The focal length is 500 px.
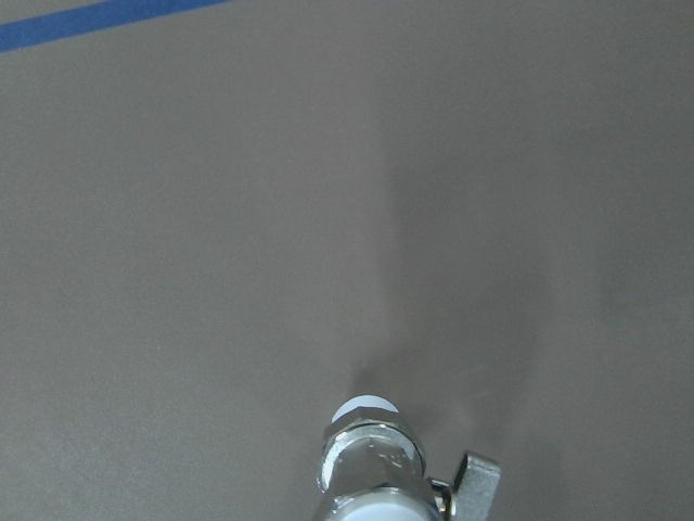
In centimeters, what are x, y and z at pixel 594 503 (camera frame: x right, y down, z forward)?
(11.7, 11.3, 23.6)

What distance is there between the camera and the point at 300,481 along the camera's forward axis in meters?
0.232

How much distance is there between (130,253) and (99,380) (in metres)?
0.059

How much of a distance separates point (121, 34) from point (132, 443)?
17.5 centimetres

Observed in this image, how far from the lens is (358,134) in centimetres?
20.8

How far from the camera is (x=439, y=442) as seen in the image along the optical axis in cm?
23.0

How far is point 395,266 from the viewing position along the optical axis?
0.217 meters

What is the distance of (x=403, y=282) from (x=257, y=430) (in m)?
0.094

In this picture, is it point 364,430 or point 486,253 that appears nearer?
point 364,430

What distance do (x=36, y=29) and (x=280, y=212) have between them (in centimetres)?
12.0

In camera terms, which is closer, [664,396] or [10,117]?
[10,117]

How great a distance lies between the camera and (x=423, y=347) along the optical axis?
223mm

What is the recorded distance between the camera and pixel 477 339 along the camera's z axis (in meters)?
0.223

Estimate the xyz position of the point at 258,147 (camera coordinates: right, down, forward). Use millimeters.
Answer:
(-37, -48, 208)

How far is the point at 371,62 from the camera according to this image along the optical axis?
0.669ft

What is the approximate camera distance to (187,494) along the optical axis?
0.232 m

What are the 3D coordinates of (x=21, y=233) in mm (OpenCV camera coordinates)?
(-138, -12, 212)

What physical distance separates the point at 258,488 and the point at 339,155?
0.509 feet

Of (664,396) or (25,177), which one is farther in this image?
(664,396)

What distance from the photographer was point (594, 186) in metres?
0.213

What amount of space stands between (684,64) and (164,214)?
0.738 feet
